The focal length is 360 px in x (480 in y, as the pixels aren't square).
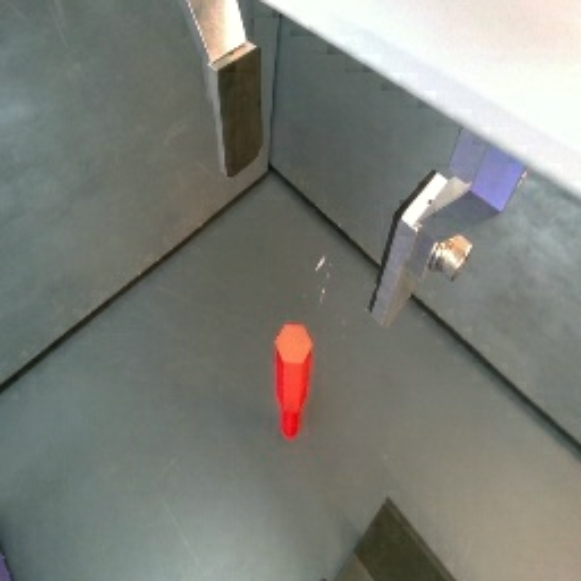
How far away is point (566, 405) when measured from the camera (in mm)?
286

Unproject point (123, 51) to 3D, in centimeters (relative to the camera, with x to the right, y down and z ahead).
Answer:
(-15.4, -17.5, 33.9)

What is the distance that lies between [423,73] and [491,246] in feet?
0.935

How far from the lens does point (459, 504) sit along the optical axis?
267mm

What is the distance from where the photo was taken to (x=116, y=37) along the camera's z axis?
13.19 inches

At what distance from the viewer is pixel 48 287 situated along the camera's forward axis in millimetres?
319

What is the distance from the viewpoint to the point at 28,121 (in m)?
0.306

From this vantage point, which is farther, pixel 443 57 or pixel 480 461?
pixel 480 461

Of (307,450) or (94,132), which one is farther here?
(94,132)

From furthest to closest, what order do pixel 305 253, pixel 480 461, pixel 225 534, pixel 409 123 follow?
pixel 305 253 → pixel 409 123 → pixel 480 461 → pixel 225 534

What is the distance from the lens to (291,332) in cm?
21.9

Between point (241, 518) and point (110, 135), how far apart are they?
0.286 meters

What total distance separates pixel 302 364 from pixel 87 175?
0.256 meters

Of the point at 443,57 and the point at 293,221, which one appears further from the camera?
the point at 293,221

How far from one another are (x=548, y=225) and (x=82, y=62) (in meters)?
0.418

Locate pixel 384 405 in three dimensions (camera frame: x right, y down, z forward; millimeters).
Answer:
(87, 72, 304)

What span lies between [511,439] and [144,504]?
0.971 feet

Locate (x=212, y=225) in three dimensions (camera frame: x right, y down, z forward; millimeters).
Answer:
(-81, -57, 402)

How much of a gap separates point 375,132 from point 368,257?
0.095 m

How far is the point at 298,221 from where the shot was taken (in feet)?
1.332

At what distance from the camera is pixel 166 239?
0.375 meters

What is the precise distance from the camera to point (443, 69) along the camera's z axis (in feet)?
0.218

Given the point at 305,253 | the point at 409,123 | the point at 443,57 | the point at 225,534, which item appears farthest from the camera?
the point at 305,253
